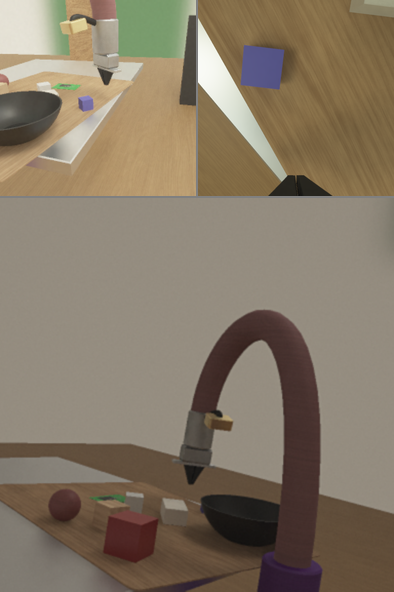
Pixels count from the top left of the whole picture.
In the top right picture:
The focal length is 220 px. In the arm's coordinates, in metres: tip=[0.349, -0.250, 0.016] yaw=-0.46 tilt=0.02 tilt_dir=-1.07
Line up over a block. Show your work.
Block: pixel (261, 67)
Going straight down, the gripper lands at: (291, 153)
Error right in the picture ≈ -0.022 m
Error up in the picture ≈ 0.078 m
Picture right, in the arm's axes = (cos(yaw), sin(yaw)) = (cos(-0.46), sin(-0.46)) = (0.896, -0.444)
Picture up, in the arm's axes = (-sin(yaw), cos(yaw)) = (0.444, 0.896)
Move = error right × picture right + error up × picture up = -0.022 × (0.896, -0.444) + 0.078 × (0.444, 0.896) = (0.015, 0.080) m
Goal = tip + move = (0.349, -0.250) + (0.015, 0.080) = (0.364, -0.170) m
Distance to move = √(0.015² + 0.080²) = 0.081 m
Lined up already (within 0.02 m)? 0.081 ≥ 0.02, so no
